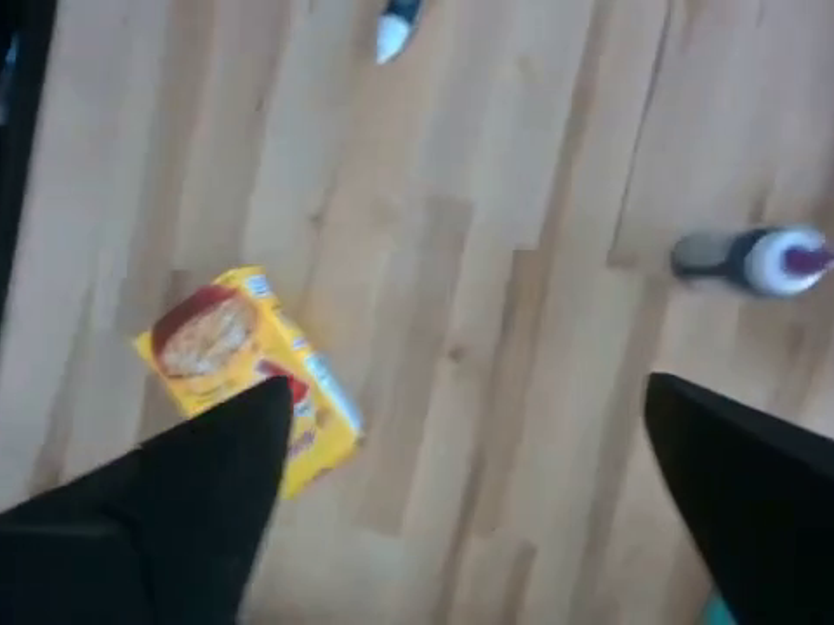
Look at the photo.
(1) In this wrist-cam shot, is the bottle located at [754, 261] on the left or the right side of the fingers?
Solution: Right.
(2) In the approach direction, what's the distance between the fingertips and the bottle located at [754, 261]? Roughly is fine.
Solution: 16 centimeters.
